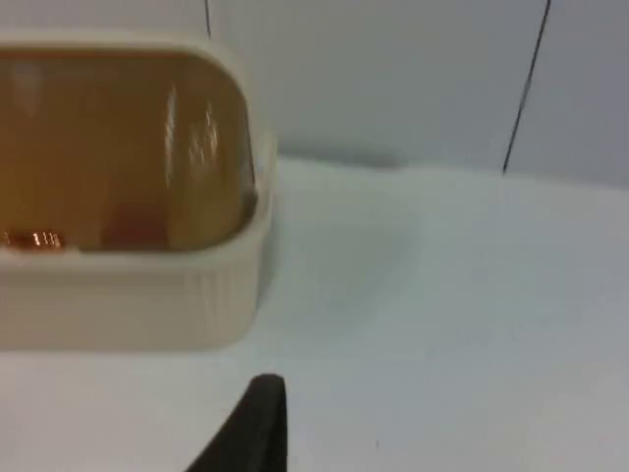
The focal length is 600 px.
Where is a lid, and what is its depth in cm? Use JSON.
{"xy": [125, 147], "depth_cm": 48.7}
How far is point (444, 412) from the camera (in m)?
0.507
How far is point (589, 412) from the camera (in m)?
0.509
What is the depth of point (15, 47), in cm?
48.2
